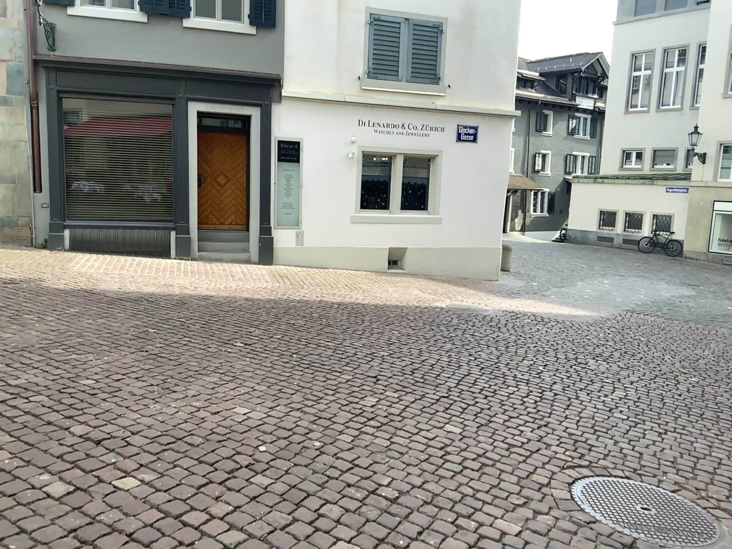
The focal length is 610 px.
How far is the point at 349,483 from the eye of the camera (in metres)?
2.98

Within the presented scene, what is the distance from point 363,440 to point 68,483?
1573 mm

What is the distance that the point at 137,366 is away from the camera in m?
4.38

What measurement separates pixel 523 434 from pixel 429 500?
129 centimetres

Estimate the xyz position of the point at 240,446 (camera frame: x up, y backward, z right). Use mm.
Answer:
(-908, -3230, -635)

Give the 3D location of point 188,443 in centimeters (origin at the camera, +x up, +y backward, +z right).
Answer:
(-88, -318, -89)

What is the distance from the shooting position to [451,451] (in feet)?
11.6

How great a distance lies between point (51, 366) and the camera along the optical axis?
4156 mm

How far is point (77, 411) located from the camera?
3.40 metres

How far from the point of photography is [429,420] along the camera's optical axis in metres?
4.03

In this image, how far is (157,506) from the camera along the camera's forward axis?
2549 mm

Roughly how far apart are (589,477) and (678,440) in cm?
117

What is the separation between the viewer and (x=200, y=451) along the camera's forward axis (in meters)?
3.10

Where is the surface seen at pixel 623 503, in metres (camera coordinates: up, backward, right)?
(-1.20, -3.20, 1.38)

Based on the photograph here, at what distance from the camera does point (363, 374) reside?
16.2 feet
